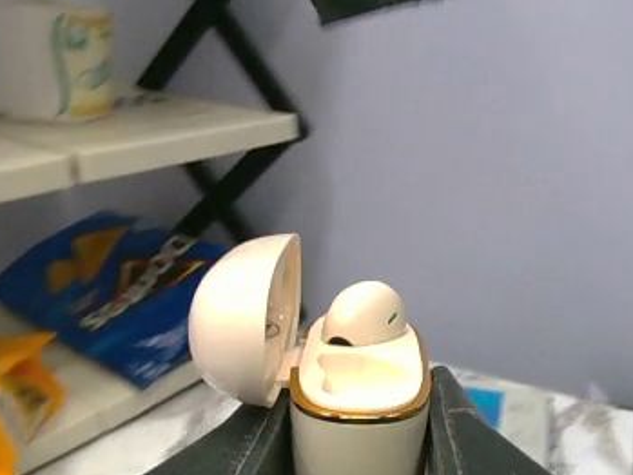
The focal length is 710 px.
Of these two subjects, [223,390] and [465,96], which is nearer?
[223,390]

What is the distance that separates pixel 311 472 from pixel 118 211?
0.729 m

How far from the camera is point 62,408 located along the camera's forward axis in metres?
0.579

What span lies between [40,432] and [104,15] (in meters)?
0.351

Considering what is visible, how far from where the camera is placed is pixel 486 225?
0.713 metres

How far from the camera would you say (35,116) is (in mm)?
634

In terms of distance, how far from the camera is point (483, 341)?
748 millimetres

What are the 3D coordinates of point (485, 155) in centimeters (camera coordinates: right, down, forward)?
(16.6, -8.1, 69.3)

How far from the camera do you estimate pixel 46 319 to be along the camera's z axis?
70.5 cm

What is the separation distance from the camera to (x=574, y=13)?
62.3cm

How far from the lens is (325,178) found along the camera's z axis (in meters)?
0.775

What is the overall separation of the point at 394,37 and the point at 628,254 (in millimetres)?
310

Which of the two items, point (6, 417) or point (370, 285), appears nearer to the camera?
point (370, 285)

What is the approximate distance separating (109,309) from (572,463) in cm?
44.6

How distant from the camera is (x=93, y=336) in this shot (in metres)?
0.664

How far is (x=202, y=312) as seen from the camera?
11.1cm

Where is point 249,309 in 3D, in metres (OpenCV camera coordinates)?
(-0.010, 0.011, 0.109)

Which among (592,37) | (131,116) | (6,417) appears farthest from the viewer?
(131,116)

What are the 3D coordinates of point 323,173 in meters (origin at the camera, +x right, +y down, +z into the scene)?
(0.009, -0.068, 0.774)

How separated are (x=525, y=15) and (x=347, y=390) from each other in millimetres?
602

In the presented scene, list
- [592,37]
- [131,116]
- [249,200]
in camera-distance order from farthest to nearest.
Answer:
[249,200] > [131,116] > [592,37]

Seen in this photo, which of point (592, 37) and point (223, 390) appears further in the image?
point (592, 37)

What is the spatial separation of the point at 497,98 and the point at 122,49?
0.418 m
